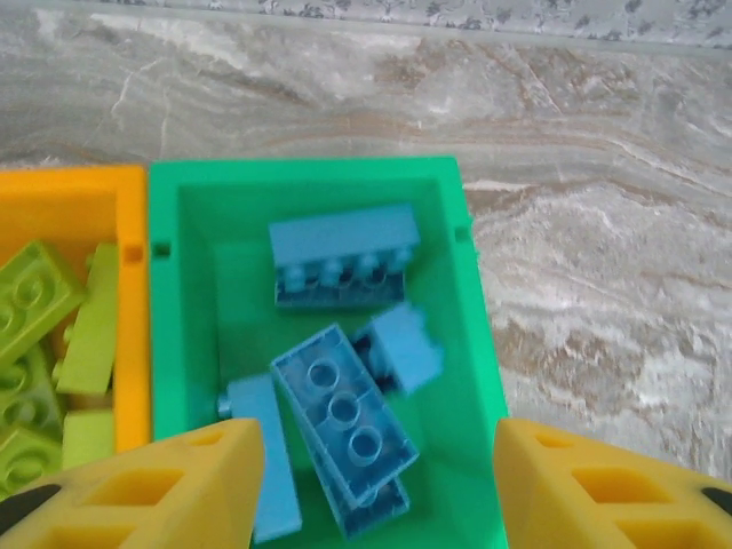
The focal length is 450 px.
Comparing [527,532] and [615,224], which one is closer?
[527,532]

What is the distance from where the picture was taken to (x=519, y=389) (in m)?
0.246

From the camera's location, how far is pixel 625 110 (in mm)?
310

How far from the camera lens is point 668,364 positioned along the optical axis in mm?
265

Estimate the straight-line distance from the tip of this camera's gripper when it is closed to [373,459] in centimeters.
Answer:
9.2

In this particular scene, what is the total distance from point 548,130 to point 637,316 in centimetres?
13.1

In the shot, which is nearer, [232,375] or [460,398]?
[460,398]

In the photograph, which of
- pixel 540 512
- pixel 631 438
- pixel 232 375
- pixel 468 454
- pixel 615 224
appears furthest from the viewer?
pixel 615 224

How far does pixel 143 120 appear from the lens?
25.0 cm

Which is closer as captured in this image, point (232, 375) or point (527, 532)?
point (527, 532)

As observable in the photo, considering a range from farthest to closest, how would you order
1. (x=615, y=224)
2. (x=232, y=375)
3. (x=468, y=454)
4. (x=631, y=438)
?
(x=615, y=224) > (x=631, y=438) > (x=232, y=375) > (x=468, y=454)

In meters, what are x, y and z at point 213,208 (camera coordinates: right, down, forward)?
(-0.064, -0.027, 0.182)

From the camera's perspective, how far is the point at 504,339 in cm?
25.2

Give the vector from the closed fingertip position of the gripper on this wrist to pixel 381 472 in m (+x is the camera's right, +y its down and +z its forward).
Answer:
(0.003, 0.044, 0.085)

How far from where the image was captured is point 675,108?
0.319 meters

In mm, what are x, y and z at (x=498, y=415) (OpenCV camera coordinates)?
(46, 51, 161)

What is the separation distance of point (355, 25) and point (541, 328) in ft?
0.743

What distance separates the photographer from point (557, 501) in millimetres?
61

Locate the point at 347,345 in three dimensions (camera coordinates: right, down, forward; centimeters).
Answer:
(-1.0, 2.9, 18.8)

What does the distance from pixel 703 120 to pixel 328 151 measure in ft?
0.897

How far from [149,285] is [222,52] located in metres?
0.182

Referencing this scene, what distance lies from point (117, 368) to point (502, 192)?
0.225m

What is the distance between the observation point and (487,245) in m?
0.266

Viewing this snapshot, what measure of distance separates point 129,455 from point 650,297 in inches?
11.53

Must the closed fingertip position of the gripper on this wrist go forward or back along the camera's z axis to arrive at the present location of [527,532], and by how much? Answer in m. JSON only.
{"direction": "back", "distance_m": 0.019}

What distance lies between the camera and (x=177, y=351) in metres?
0.148

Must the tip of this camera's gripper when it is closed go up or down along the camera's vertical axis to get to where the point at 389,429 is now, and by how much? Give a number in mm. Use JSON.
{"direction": "down", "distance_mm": 28}
